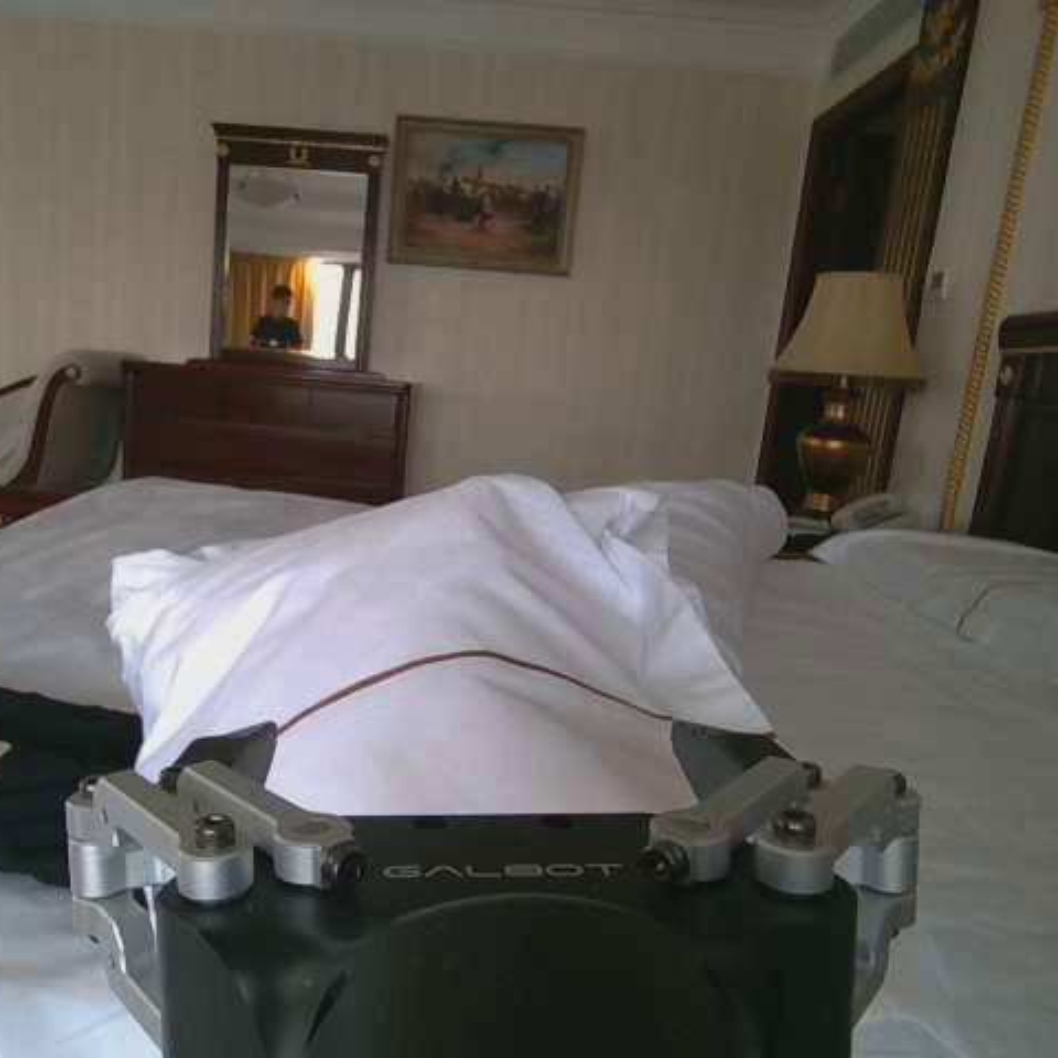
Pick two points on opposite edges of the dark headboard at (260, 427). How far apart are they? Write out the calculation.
Physical size ≈ 112.0 cm
Edges: (126, 415), (407, 441)
Size in pixels = √((407 − 126)² + (441 − 415)²) = 282 px
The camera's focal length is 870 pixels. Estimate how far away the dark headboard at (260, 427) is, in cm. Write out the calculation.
Distance from the camera = focal length × physical size / size in pixels = 870 × 112.0 / 282 = 345.5 cm
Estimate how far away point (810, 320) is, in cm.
250.0
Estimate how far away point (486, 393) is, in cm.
379.7
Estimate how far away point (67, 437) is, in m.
3.334
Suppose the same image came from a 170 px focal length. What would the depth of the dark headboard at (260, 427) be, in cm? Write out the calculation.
Distance from the camera = focal length × physical size / size in pixels = 170 × 112.0 / 282 = 67.5 cm
